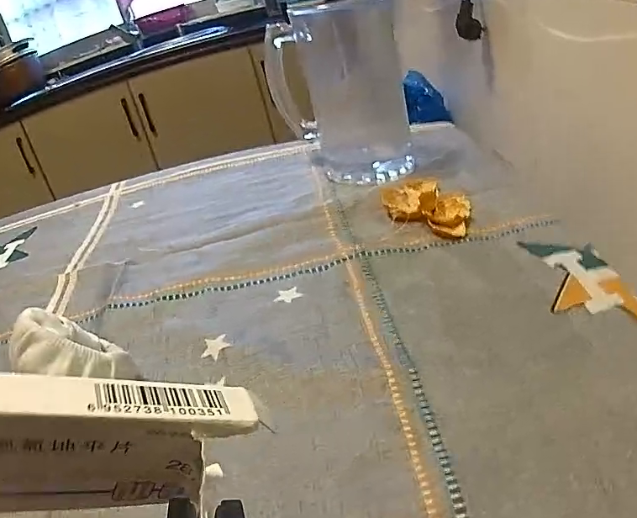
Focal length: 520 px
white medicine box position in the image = 28,446
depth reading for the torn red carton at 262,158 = no torn red carton visible
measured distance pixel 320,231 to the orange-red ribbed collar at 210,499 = orange-red ribbed collar not found
